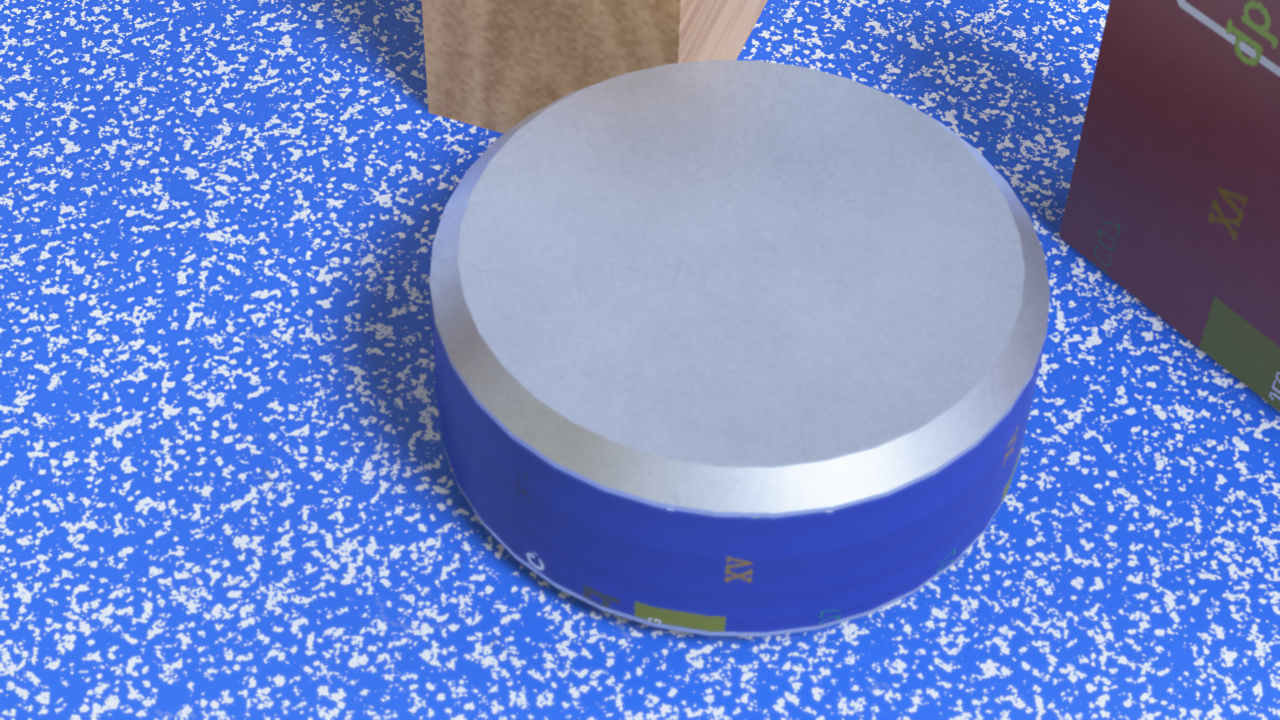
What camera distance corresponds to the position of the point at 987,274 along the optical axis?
1.052ft

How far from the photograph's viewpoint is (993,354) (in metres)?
0.311

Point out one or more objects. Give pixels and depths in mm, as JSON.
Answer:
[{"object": "can", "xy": [735, 345], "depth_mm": 311}]

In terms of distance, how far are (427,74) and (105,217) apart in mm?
56

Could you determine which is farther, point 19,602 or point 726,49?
point 726,49

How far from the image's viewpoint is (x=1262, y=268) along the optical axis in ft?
1.111

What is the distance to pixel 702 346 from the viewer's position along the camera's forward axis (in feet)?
1.021

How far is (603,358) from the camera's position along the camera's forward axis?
1.015 ft

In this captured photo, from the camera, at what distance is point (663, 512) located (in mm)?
300

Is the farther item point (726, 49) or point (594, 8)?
point (726, 49)

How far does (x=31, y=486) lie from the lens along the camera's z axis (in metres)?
0.338

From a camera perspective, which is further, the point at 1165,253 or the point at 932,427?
the point at 1165,253

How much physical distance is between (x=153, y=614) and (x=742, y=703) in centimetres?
8.1

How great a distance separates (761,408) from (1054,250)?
88mm

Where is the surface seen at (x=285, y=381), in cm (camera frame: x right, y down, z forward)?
(-5.3, 0.3, 35.2)

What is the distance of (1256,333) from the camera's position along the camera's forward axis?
1.137 feet

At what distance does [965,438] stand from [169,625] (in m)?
0.110

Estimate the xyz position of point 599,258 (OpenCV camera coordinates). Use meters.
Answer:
(-0.005, -0.014, 0.321)
